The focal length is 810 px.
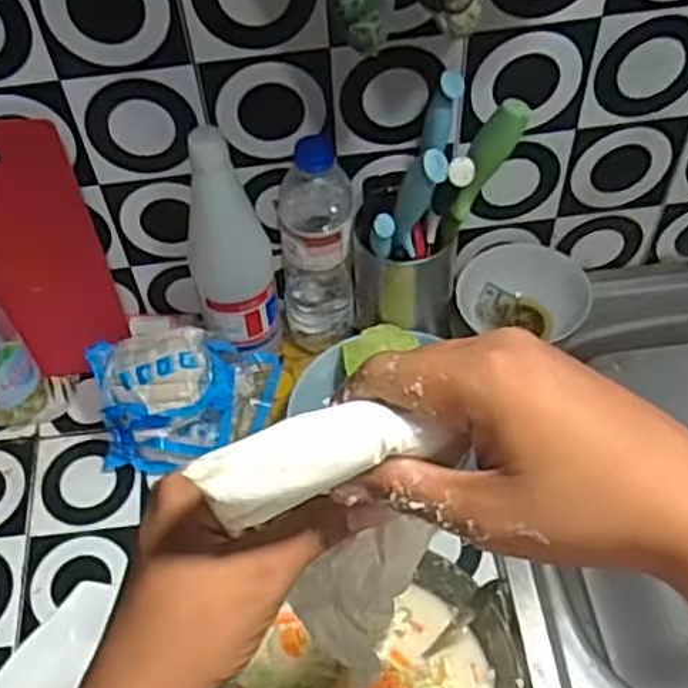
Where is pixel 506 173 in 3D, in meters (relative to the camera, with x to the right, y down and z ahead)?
(0.143, -0.150, 0.736)

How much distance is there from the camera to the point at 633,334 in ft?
2.657

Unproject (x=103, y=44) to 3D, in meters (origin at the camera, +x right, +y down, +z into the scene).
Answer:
(-0.174, -0.215, 0.596)

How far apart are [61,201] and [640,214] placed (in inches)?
20.74

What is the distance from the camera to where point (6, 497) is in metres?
0.735

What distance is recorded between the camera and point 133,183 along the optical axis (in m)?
0.703

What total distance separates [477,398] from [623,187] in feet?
1.836

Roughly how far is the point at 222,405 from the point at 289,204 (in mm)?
184

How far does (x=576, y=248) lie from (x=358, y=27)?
0.446m

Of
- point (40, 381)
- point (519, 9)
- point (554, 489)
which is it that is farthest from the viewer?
point (40, 381)

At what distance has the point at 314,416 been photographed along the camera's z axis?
27.9 cm

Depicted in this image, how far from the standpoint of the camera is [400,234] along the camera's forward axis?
64.8 cm

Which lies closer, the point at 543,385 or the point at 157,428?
the point at 543,385

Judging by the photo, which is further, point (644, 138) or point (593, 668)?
point (644, 138)

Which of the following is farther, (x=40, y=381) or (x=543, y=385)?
(x=40, y=381)

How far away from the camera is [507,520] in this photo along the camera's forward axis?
265mm

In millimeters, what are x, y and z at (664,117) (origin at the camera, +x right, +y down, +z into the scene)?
(267, -188, 705)

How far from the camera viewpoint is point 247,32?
0.598 m

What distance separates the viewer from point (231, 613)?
0.290 m

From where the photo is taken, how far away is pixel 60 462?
752 millimetres

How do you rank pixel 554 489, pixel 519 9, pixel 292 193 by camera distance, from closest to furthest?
pixel 554 489
pixel 519 9
pixel 292 193

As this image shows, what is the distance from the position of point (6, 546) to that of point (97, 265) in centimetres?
26.3

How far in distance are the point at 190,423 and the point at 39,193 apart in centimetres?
22.7
